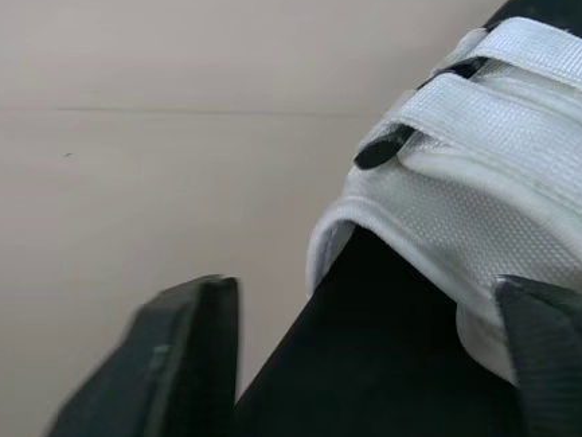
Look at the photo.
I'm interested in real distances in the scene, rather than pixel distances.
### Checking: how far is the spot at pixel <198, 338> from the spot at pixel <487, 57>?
9.9cm

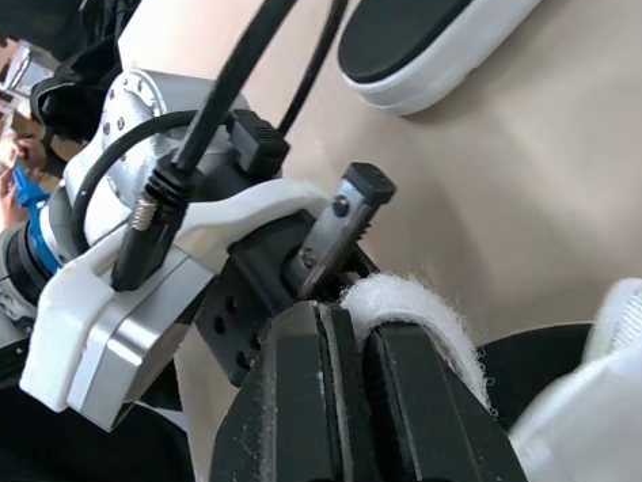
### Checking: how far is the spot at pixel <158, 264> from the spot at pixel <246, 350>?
4.7cm

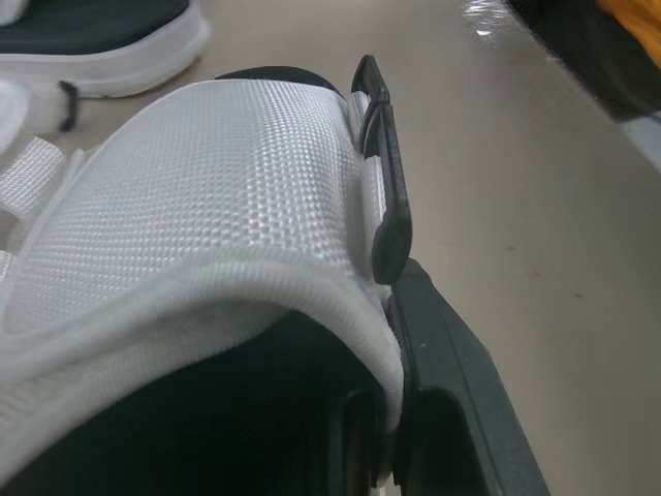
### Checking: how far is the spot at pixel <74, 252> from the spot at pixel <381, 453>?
6.0cm

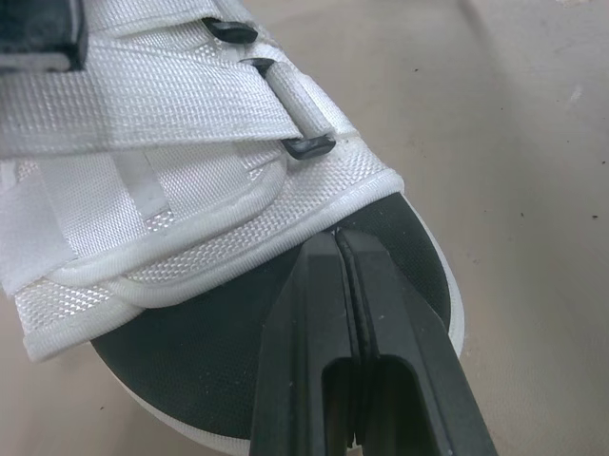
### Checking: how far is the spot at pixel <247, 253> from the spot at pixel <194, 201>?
1.8cm

